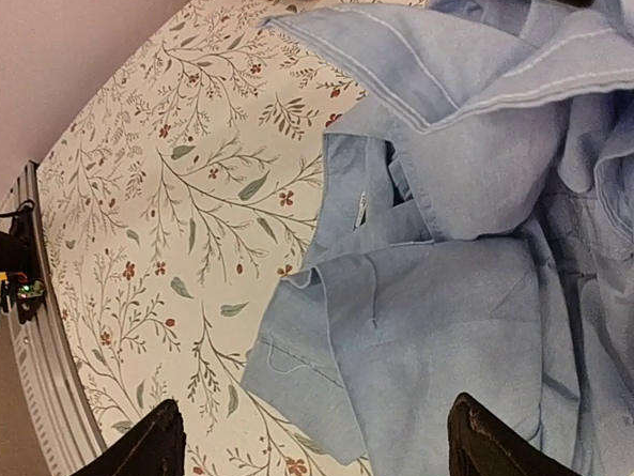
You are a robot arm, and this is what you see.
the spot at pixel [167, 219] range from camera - 33.7 centimeters
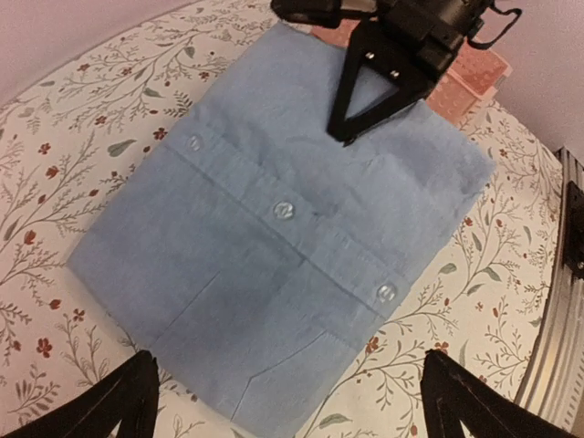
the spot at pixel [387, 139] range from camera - 20.5 centimeters
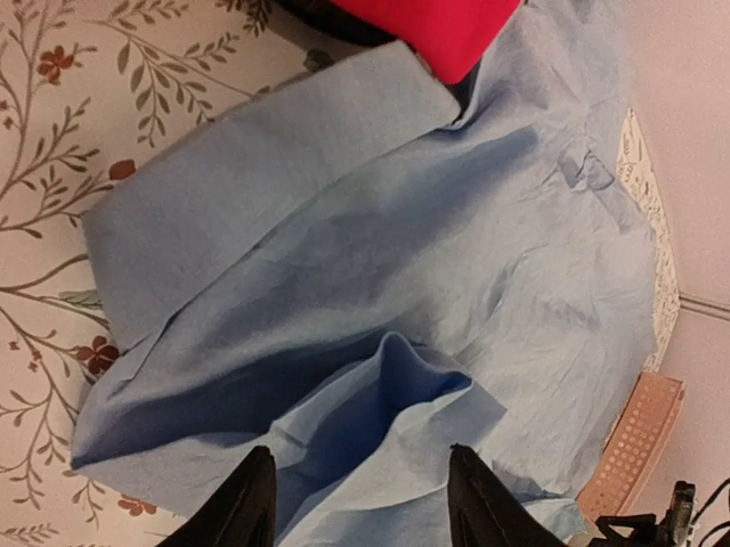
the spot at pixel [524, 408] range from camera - 29.5 centimeters
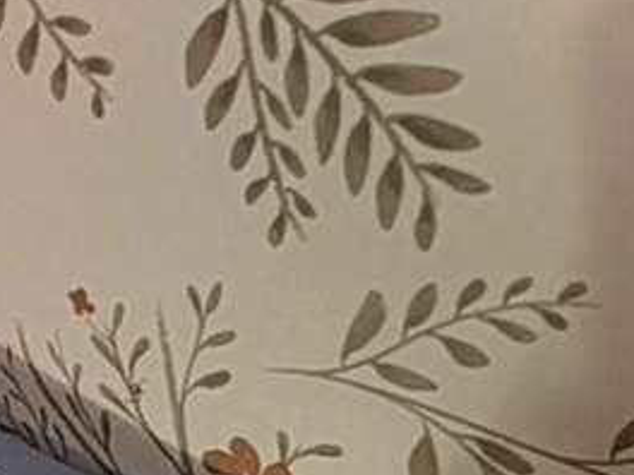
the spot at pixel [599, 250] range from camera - 8.2 centimeters
